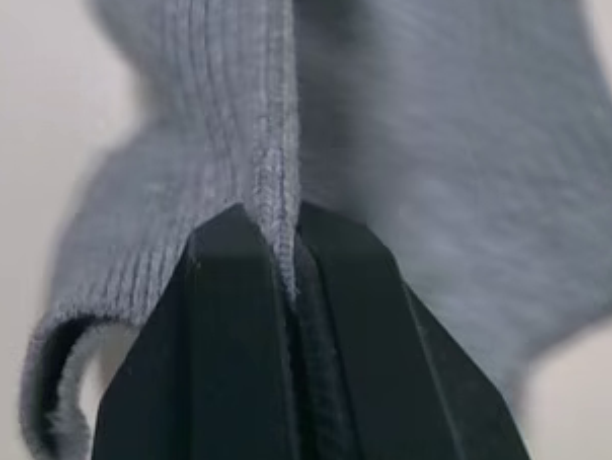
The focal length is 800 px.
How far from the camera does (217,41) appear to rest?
0.406ft

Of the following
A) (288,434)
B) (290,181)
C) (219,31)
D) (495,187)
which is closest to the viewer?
(288,434)

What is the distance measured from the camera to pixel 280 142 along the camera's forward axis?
0.093m

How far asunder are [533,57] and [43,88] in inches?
4.26

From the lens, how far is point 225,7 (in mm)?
120

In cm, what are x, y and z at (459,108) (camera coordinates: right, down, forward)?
(3.1, -2.5, 16.6)

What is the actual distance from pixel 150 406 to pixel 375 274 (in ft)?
0.079

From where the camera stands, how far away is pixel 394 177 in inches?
6.27

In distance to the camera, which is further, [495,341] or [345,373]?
[495,341]

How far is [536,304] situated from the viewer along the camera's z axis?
15.2 cm

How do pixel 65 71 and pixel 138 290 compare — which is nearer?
pixel 138 290

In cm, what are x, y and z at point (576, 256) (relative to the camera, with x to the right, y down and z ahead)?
(4.9, 0.4, 15.5)

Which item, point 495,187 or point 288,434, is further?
point 495,187

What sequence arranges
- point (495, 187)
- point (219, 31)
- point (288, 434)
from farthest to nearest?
point (495, 187) > point (219, 31) > point (288, 434)

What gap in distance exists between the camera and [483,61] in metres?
0.171

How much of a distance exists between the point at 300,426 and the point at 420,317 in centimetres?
1.5

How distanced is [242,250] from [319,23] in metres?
0.108

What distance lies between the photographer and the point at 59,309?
10.4 cm

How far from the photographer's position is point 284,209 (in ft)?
0.287

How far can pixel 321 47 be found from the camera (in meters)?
0.171

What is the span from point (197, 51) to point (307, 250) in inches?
2.65

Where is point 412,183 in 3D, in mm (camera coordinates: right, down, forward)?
(20, -9, 159)
